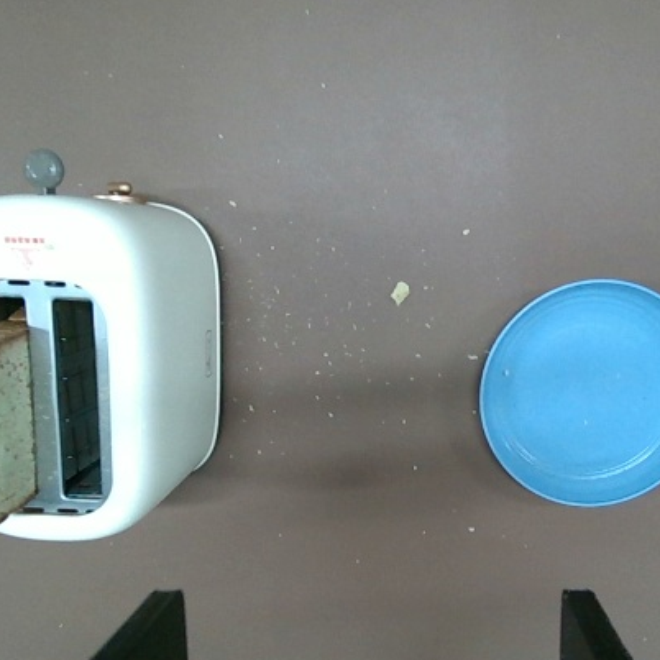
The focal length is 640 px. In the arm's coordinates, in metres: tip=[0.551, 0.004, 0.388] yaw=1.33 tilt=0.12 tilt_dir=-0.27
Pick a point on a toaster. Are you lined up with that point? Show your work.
Toaster: pixel (133, 340)
Going straight down, the gripper lands at: (405, 340)
Offset right in the picture ≈ -0.163 m
Offset up in the picture ≈ 0.031 m
Picture right, in the arm's axes = (cos(yaw), sin(yaw)) = (cos(1.33), sin(1.33)) = (0.238, 0.971)
Picture up, in the arm's axes = (-sin(yaw), cos(yaw)) = (-0.971, 0.238)
Move = offset right * picture right + offset up * picture up = -0.163 * (0.238, 0.971) + 0.031 * (-0.971, 0.238) = (-0.069, -0.151) m
New position = tip + move = (0.551, 0.004) + (-0.069, -0.151) = (0.482, -0.147) m
Length of the move = sqrt((-0.069)^2 + (-0.151)^2) = 0.166 m
Lined up (within 0.02 m)? 0.166 >= 0.02, so no
